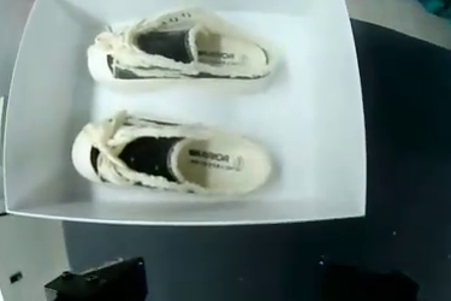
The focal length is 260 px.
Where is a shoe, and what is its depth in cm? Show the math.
Position in the image: (124, 151)
Opposite edges: (167, 190), (177, 124)
Size in the image = √((177 − 167)² + (190 − 124)²) = 67 px
Physical size ≈ 7.5 cm
Depth = focal length × physical size / size in the image = 260 × 7.5 / 67 = 29.1 cm
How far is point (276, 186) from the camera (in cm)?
34.3
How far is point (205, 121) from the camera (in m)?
0.342
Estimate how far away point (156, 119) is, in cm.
34.1
